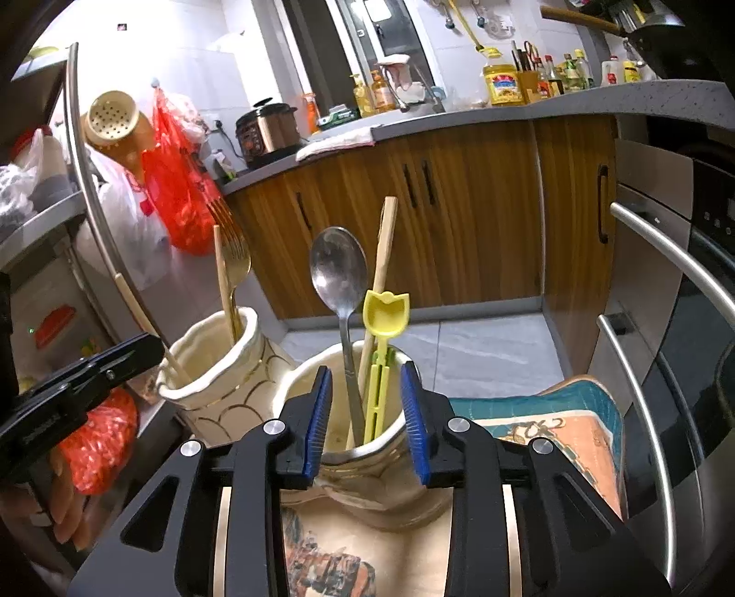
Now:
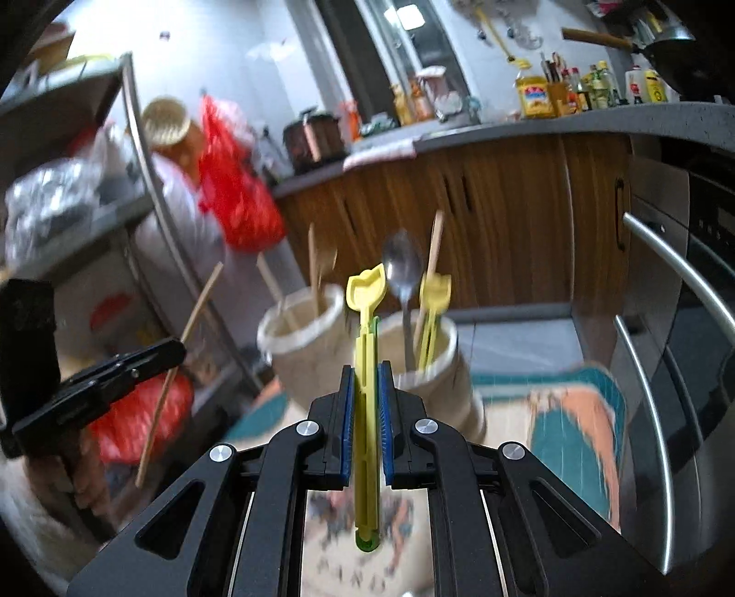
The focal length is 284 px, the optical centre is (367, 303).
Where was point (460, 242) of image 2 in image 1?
[422, 236]
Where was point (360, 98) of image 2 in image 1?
[320, 90]
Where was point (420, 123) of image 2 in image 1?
[380, 113]
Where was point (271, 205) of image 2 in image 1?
[221, 202]
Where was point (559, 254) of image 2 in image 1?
[529, 247]
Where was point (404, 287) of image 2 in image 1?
[342, 300]
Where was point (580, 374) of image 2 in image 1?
[571, 392]
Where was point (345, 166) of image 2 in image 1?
[298, 158]
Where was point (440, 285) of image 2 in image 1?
[393, 304]
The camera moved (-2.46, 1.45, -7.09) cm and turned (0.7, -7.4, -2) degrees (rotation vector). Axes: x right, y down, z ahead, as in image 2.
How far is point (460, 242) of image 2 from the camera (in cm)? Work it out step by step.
In image 1: (422, 236)
Lens distortion: small
Without the rotation = (422, 236) rotated by (-0.7, 7.4, 2) degrees = (463, 240)
Shift in x = 463 − 460 = 3 px, too small to triangulate
Depth ≈ 99.2 cm
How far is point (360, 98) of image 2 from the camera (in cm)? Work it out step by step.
In image 1: (320, 90)
Lens distortion: too large to triangulate
Depth ≈ 138.6 cm
